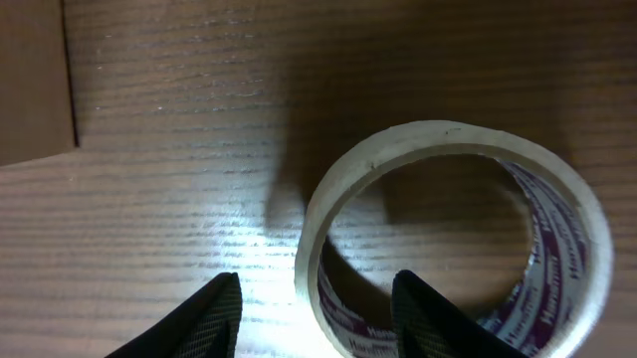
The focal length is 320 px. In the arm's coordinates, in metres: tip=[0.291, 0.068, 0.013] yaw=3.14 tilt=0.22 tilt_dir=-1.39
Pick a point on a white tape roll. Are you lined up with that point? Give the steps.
White tape roll: pixel (542, 321)
Going straight down, the gripper lands at: (314, 296)
Gap right in the image ≈ 0.073 m
Gap up in the image ≈ -0.013 m
Image right, in the arm's axes = (cos(yaw), sin(yaw)) = (cos(3.14), sin(3.14)) = (-1.000, 0.002)
Image up, in the arm's axes = (-sin(yaw), cos(yaw)) = (-0.002, -1.000)
Move = gap right × image right + gap up × image up = 0.073 × (-1.000, 0.002) + (-0.013) × (-0.002, -1.000) = (-0.073, 0.013) m
Target = tip + move = (0.291, 0.068) + (-0.073, 0.013) = (0.218, 0.081) m
Distance to move = √((-0.073)² + 0.013²) = 0.074 m
Lined up (within 0.02 m)? 0.074 ≥ 0.02, so no
